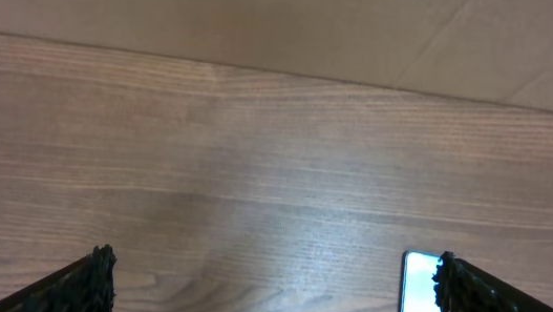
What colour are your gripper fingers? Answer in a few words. black
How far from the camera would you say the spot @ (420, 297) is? 36.6 cm
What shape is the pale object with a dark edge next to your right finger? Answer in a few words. rectangular with rounded corners
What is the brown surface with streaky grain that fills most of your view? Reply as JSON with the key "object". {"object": "wood-grain surface"}
